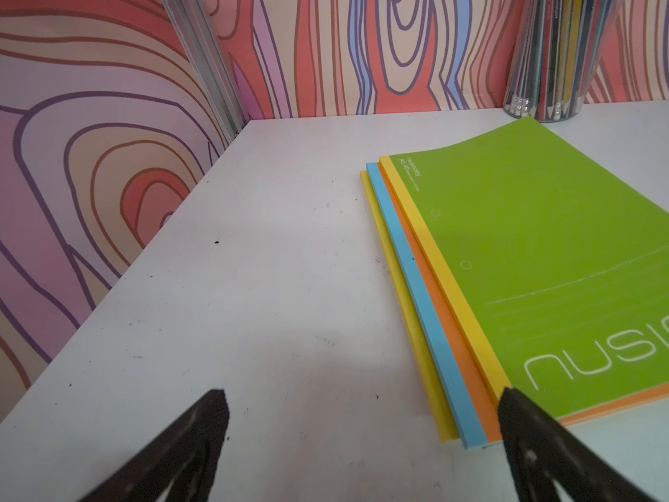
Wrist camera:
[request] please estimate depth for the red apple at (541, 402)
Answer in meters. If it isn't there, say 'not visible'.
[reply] not visible
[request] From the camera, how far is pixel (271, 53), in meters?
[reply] Its depth is about 0.421 metres.
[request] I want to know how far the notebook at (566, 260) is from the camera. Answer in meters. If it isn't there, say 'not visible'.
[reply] Its depth is about 0.157 metres.
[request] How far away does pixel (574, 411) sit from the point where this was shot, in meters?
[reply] Its depth is about 0.113 metres.
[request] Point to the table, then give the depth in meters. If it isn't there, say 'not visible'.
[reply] (261, 304), 0.218 metres
